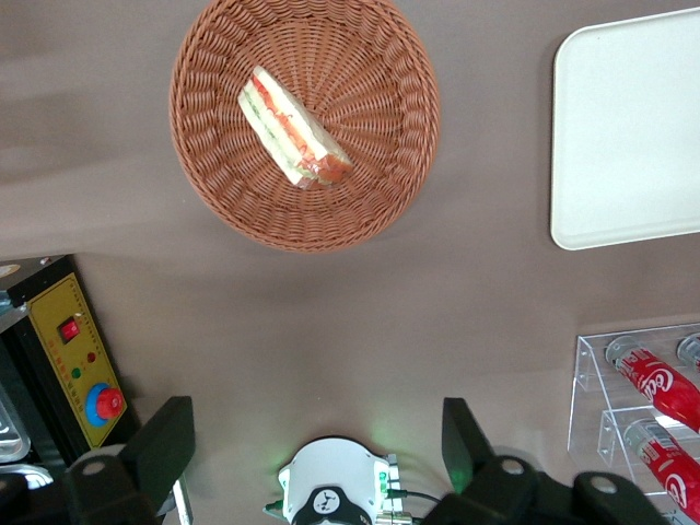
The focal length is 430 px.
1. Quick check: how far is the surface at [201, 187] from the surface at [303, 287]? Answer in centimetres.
~19.2 centimeters
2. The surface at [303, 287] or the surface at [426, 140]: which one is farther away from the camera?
That's the surface at [303, 287].
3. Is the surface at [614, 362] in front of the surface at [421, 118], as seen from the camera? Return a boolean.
False
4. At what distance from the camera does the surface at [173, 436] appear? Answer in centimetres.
About 13.2 centimeters from the camera.
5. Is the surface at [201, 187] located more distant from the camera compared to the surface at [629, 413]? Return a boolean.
False
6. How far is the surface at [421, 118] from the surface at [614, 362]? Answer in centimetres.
I'd say 47.7 centimeters.
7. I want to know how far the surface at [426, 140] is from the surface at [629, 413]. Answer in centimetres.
My estimate is 56.1 centimeters.
